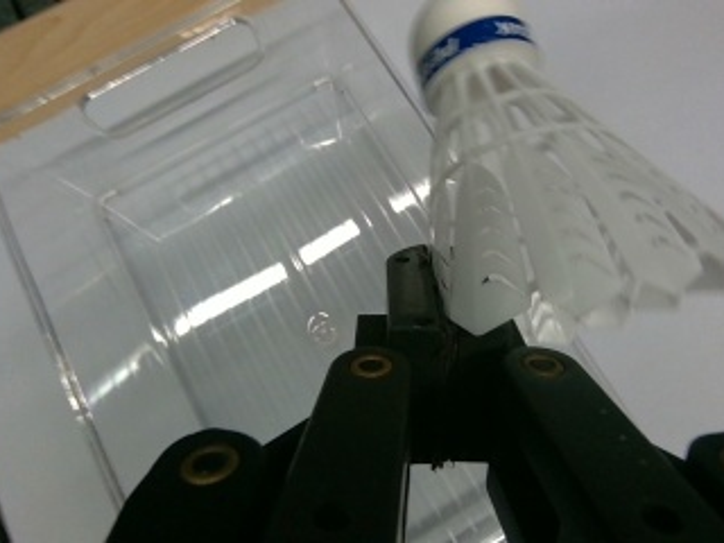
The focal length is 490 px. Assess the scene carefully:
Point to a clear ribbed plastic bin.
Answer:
(132, 259)

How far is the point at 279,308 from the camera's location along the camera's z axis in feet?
0.821

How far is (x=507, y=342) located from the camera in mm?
84

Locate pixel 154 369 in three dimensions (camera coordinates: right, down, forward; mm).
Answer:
(-103, 49, 249)

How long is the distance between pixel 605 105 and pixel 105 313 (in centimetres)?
28.5

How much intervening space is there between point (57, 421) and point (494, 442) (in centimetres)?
24.4

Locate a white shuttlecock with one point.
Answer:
[546, 216]

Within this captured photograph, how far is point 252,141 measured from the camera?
271 millimetres

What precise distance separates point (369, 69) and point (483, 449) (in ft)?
0.789

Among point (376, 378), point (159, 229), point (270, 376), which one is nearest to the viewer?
point (376, 378)

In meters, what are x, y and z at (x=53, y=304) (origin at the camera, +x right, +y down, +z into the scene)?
(-0.160, 0.017, 0.260)

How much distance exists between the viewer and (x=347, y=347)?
0.242 metres

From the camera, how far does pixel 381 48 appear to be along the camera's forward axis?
0.910 ft

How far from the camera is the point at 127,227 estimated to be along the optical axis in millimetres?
266

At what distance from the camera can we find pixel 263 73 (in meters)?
0.280

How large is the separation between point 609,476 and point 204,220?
0.243 meters

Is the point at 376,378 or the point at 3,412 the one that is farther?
the point at 3,412

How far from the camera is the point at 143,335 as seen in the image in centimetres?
25.3

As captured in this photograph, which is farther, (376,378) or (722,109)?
(722,109)
